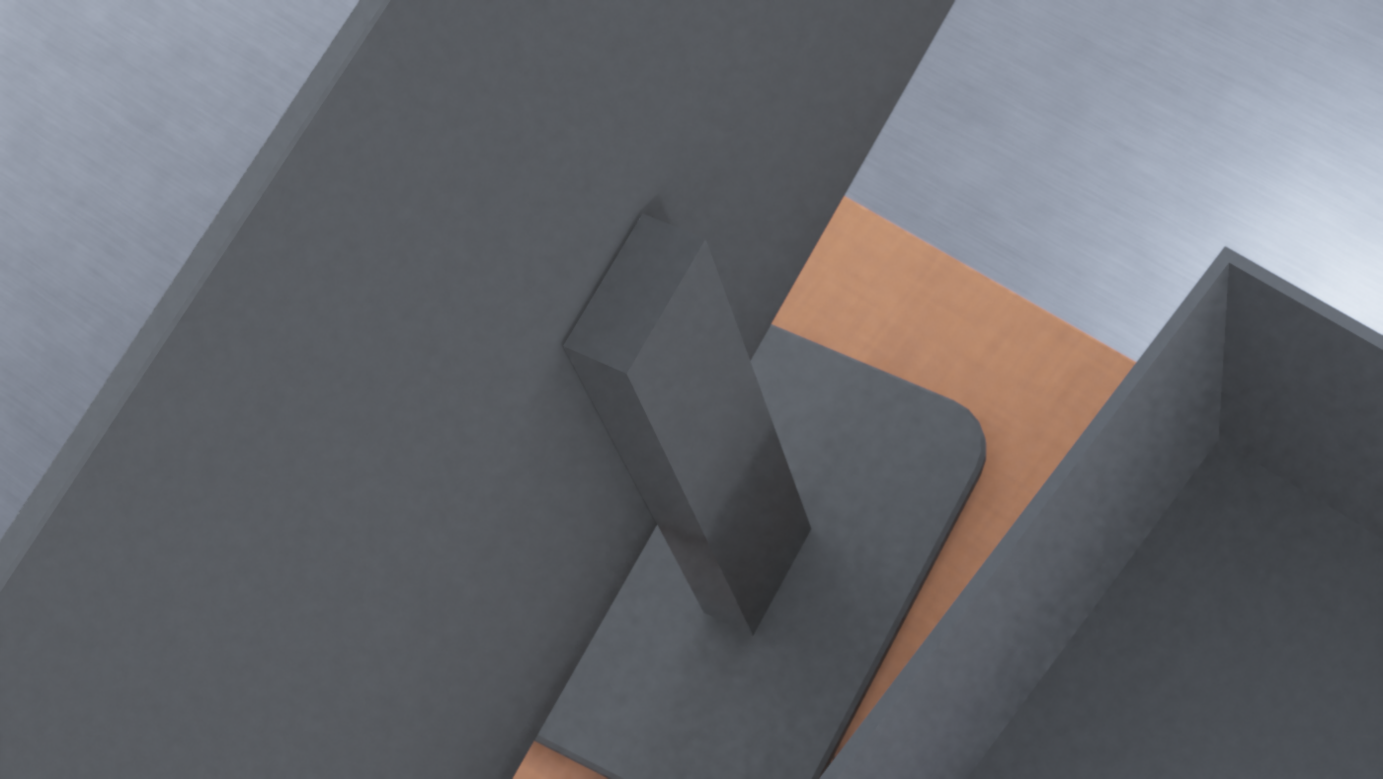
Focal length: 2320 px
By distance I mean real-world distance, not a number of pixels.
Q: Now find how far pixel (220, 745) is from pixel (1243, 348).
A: Somewhere around 18 in.
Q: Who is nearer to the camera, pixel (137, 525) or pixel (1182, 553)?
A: Pixel (137, 525).
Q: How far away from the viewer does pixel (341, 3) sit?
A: I'd say 83 in.
